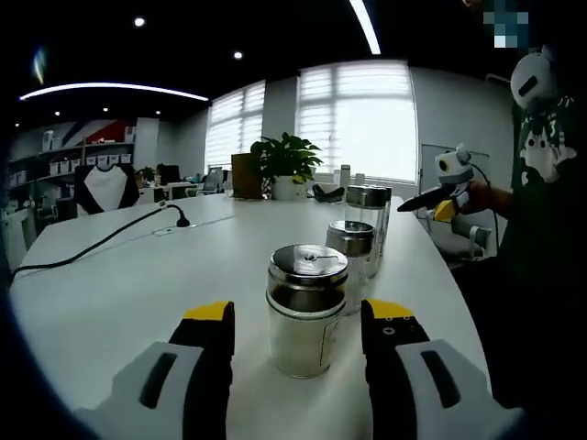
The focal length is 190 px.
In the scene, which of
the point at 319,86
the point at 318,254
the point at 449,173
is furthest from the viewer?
the point at 319,86

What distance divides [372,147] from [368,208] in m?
2.351

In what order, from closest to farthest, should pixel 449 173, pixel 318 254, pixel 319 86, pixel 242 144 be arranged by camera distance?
pixel 318 254 → pixel 449 173 → pixel 319 86 → pixel 242 144

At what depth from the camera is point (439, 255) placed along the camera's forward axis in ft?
1.021

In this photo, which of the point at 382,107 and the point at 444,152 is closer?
the point at 444,152

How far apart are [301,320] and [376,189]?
0.183 m

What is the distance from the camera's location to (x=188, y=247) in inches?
12.31

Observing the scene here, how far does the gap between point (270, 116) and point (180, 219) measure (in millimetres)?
2897

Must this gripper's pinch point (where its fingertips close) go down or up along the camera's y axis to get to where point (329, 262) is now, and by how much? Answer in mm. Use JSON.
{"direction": "up", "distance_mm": 27}

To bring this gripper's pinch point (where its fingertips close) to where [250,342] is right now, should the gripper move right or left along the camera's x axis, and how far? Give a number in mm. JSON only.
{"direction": "left", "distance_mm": 38}

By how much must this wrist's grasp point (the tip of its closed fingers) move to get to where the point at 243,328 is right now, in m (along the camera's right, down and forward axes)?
(-0.048, 0.048, 0.022)

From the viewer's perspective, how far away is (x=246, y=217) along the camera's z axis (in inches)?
22.79

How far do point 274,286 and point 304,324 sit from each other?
26mm

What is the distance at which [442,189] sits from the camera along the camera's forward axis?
1.061ft

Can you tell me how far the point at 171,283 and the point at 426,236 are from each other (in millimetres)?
560

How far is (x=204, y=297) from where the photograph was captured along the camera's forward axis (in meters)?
0.182

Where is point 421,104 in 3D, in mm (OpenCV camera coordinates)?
(1523, -1428, 1742)

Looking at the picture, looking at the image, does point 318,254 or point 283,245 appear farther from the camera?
point 283,245

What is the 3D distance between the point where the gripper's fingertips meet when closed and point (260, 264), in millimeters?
165

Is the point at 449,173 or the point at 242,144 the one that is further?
the point at 242,144

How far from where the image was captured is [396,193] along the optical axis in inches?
84.53

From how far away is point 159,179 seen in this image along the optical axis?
2.310 meters

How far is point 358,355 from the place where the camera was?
119 mm

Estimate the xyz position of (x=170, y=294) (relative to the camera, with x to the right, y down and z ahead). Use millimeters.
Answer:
(-150, 89, 173)

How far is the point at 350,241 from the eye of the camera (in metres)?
0.155

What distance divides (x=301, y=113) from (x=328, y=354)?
9.841ft

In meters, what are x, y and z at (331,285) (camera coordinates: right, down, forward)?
(0.015, 0.032, 0.087)
